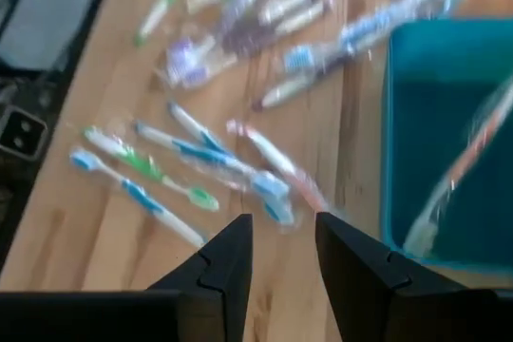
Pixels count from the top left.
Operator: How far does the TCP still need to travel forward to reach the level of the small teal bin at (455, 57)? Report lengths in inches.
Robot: About 6.5 in.
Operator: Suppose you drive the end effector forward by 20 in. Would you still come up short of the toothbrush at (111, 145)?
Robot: No
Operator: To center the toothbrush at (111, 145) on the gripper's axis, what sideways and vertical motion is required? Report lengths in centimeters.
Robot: The in-plane displacement from the gripper axis to the toothbrush at (111, 145) amounts to 16.2 cm to the left and 3.1 cm down.
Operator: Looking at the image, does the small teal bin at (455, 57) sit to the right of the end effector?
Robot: Yes
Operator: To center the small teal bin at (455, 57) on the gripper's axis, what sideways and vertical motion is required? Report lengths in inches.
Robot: Shift 5.7 in to the right and 2.1 in up.
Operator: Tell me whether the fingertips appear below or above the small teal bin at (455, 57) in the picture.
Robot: The fingertips appear below the small teal bin at (455, 57) in the picture.
